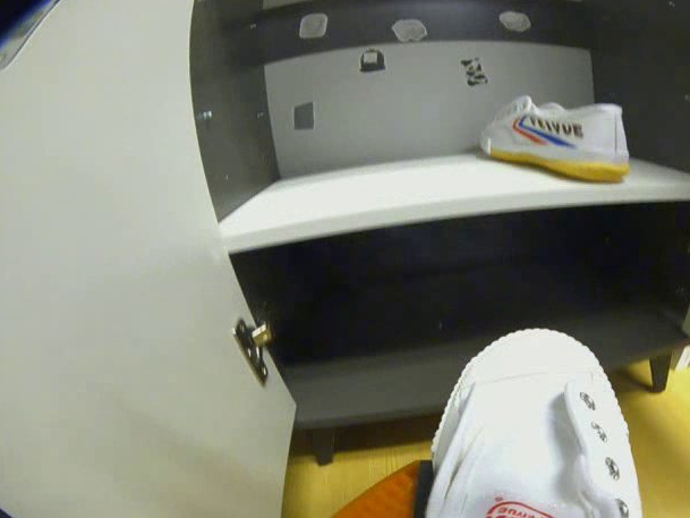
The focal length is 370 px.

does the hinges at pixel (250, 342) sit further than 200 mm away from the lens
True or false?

true

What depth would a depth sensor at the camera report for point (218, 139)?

300 mm

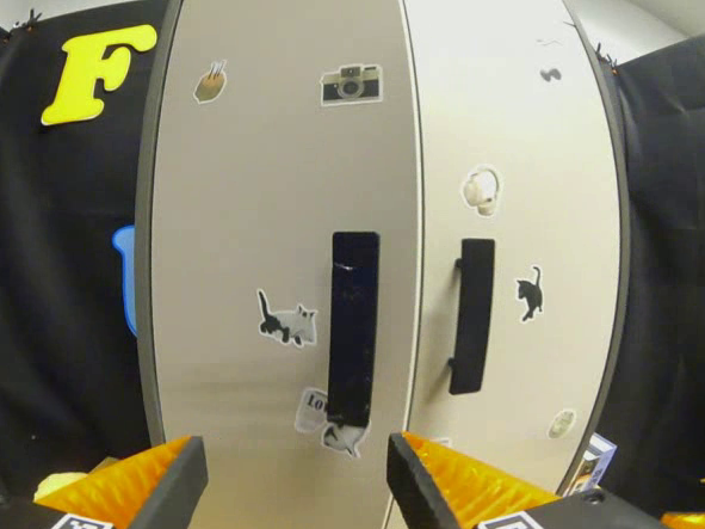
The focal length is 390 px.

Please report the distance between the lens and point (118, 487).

84 mm

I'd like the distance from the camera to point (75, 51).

635 mm

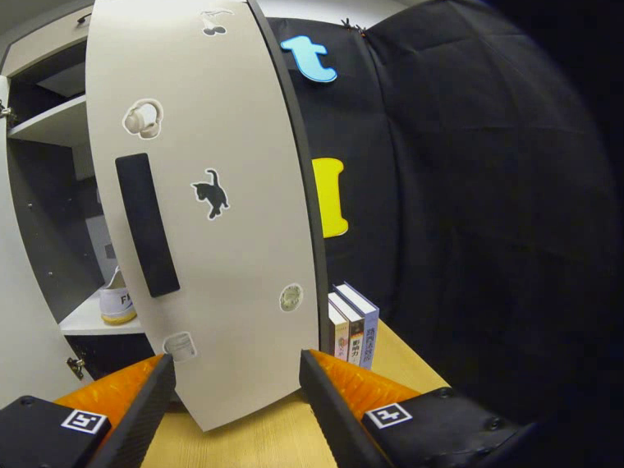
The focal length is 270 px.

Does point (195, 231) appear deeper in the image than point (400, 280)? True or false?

false

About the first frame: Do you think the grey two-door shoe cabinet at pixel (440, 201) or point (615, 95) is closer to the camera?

the grey two-door shoe cabinet at pixel (440, 201)

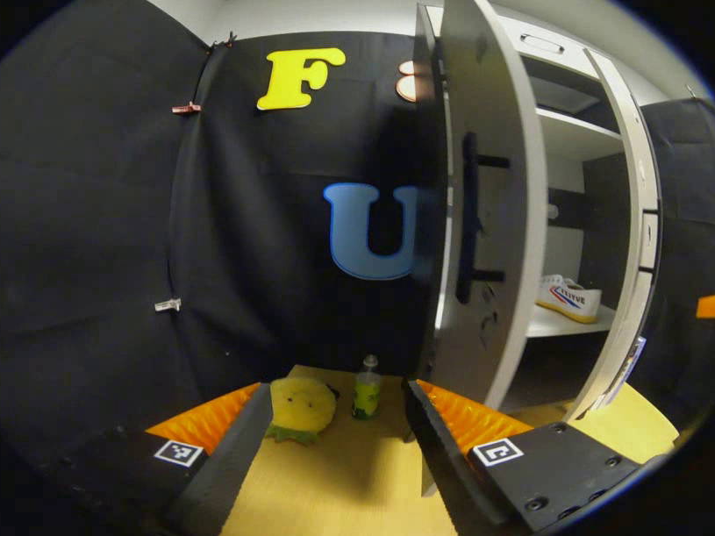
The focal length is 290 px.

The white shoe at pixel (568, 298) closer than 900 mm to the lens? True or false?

true

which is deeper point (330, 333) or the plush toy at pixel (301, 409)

point (330, 333)

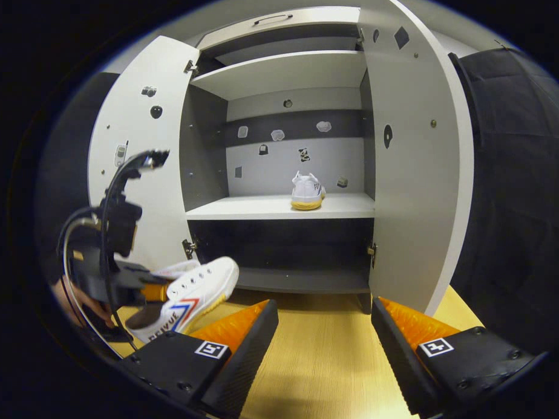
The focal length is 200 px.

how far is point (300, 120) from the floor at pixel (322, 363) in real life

773 mm

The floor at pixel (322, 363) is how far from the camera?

276 mm

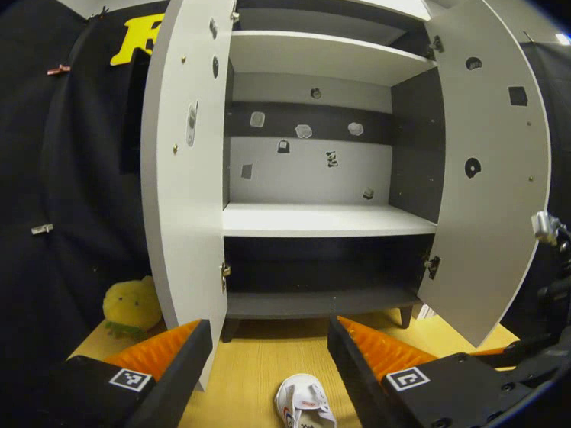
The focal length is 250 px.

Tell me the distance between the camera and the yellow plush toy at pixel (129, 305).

449 mm

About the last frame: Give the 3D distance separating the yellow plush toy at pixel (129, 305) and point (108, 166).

567 mm

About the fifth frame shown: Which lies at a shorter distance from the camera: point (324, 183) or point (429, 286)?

point (429, 286)

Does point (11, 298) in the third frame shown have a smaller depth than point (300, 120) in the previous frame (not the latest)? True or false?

true

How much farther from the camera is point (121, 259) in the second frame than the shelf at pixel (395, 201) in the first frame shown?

424 mm

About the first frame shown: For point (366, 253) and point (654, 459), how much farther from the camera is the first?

302 mm

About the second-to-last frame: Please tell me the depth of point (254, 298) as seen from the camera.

550 mm

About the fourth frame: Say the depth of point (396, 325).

844 mm

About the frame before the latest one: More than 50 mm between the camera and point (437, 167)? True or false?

true

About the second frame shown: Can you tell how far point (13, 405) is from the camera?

598 mm

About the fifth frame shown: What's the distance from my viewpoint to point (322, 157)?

602 mm

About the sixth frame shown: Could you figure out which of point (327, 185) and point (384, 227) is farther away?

point (327, 185)

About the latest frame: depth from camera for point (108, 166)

687 mm

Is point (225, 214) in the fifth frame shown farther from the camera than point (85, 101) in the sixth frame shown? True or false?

false

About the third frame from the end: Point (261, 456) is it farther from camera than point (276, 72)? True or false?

false

